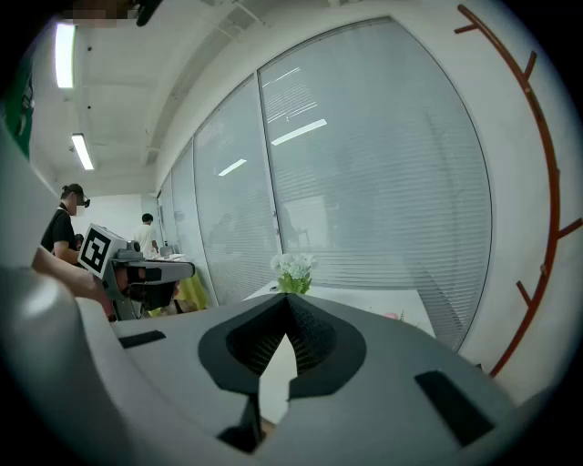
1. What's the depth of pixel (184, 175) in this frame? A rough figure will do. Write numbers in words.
one hundred fifty centimetres
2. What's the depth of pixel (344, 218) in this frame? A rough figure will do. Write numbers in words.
sixty-two centimetres
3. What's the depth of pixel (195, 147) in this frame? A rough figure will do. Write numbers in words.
one hundred twenty-nine centimetres
